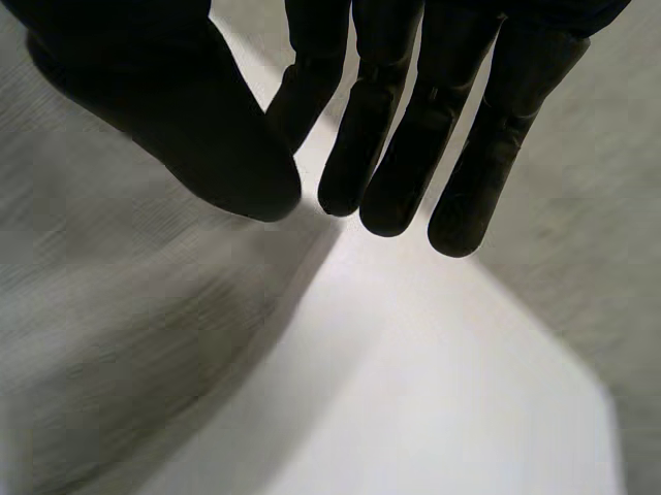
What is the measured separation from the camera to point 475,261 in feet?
2.101

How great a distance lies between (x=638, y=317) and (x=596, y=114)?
0.293 metres

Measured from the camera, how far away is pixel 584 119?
54.6 cm

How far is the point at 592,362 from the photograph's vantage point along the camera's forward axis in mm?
620

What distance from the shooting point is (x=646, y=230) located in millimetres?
546

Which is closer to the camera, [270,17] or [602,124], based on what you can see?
[602,124]

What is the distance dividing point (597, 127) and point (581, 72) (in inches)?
2.96

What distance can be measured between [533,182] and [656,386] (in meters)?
0.347

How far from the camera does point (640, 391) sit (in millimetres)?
599

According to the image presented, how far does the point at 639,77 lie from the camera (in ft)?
1.659

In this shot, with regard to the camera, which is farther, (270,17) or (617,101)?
(270,17)

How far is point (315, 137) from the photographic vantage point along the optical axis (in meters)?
0.653

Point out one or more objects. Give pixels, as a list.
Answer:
- towel (103, 308)

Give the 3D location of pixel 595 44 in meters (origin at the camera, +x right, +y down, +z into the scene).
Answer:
(0.346, -0.257, 0.519)

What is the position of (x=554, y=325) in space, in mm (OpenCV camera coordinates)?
(355, 127, 631)

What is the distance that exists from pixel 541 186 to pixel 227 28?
621mm

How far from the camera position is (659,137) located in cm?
51.2
